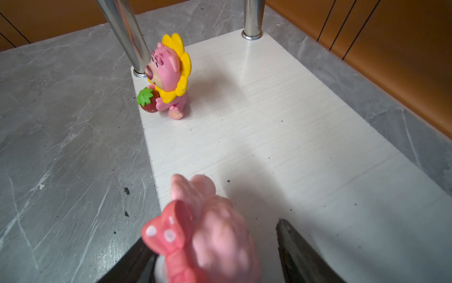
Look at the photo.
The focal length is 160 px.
Where in the image can you see the pink bow figurine? Write n/a for anything that's not in the picture.
=> (215, 228)
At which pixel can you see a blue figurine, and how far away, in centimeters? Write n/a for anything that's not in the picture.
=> n/a
